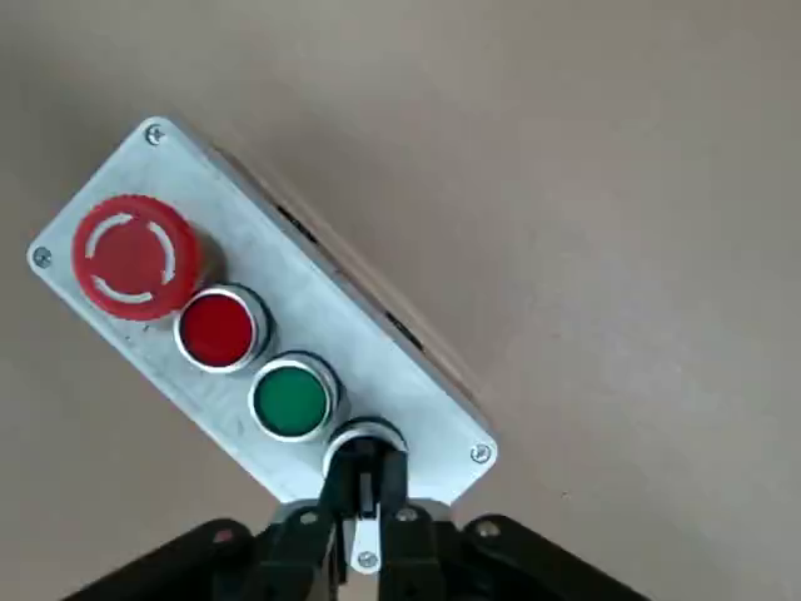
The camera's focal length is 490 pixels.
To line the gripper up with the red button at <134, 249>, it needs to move 72 mm to the left.
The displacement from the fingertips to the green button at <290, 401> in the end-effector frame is 28 mm to the left, 22 mm up and 4 mm forward.
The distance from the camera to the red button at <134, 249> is 145 mm.
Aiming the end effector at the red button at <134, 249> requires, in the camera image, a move up.
